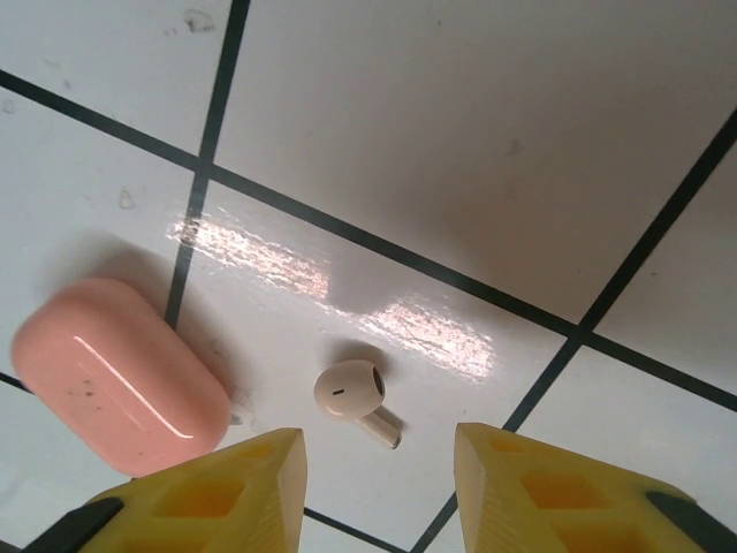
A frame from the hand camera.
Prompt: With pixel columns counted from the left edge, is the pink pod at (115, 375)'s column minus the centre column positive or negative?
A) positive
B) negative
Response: B) negative

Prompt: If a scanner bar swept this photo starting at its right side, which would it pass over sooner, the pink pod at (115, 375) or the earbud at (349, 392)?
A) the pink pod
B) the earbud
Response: B) the earbud

